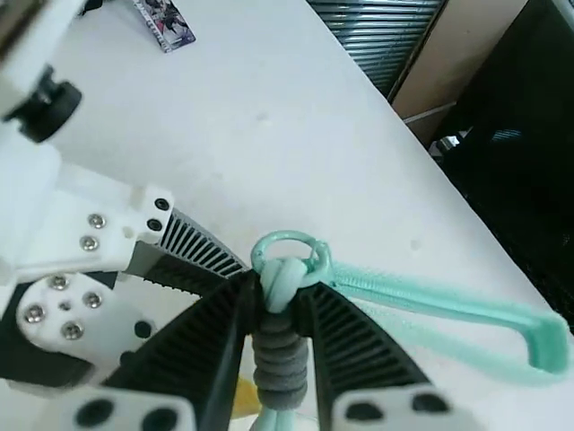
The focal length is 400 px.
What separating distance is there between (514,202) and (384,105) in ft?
0.858

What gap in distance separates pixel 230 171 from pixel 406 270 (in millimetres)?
215

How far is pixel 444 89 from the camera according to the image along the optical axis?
49.68 inches

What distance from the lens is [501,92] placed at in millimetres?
589

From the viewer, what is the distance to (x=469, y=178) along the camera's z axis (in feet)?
2.257

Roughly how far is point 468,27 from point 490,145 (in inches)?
21.55

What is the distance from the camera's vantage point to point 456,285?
45.3 cm

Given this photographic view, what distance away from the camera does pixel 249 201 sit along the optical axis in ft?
1.331

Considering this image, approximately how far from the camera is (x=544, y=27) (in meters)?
0.476

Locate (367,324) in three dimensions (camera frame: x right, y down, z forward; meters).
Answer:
(0.019, 0.028, 0.106)

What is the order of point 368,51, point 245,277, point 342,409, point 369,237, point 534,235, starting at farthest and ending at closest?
point 368,51
point 534,235
point 369,237
point 245,277
point 342,409

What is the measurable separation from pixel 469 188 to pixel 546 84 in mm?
216

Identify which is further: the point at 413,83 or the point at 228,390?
the point at 413,83

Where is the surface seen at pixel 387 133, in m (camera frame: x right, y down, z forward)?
(0.122, -0.110, 0.541)

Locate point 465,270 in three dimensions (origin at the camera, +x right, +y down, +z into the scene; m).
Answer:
(0.197, 0.064, 0.469)

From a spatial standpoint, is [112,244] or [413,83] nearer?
[112,244]

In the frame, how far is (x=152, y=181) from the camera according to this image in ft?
1.235

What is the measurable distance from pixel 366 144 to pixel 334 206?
11.8 centimetres

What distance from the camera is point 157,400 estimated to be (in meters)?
0.076

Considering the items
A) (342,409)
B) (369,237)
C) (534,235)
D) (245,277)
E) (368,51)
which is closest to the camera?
(342,409)

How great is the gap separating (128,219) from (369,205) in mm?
343

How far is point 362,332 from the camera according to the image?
10.2cm

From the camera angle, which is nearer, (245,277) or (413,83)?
(245,277)
